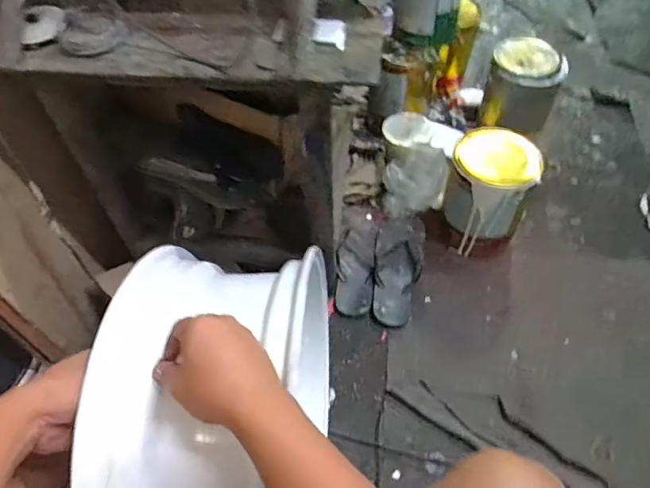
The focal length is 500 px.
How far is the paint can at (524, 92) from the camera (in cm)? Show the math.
Edges: (535, 37), (514, 131)
Real size ≈ 22.5 cm
Apparent size = √((535 - 514)² + (131 - 37)²) = 96 px
Distance from the camera = focal length × real size / apparent size = 500 × 22.5 / 96 = 117.2 cm
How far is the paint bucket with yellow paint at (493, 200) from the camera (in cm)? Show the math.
Edges: (468, 131), (468, 256)
Real size ≈ 24.5 cm
Apparent size = 256 - 131 = 125 px
Distance from the camera = focal length × real size / apparent size = 500 × 24.5 / 125 = 98.0 cm
